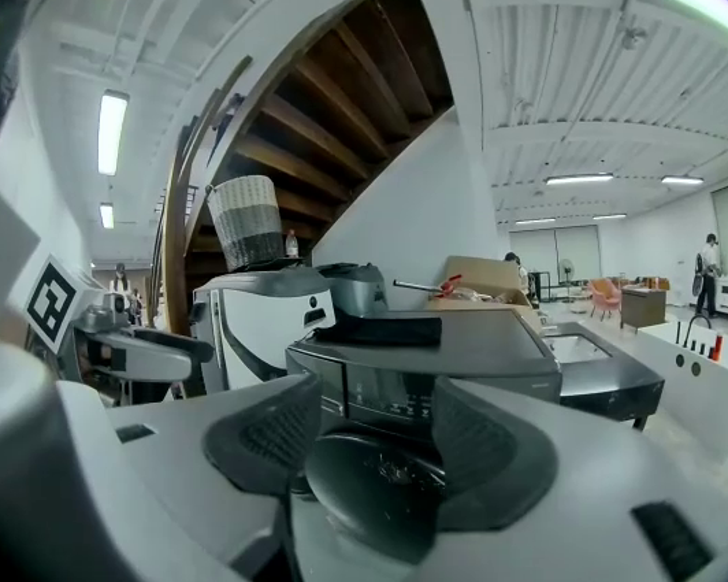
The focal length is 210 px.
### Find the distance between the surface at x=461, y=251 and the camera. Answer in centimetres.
159.6 centimetres

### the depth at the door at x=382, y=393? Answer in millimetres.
373 millimetres

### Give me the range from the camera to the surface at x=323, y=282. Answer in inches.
41.8 inches

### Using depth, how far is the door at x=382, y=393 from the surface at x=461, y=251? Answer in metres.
1.547 metres

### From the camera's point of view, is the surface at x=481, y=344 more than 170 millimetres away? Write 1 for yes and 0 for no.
1

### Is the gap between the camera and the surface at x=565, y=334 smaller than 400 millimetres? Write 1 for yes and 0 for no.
0

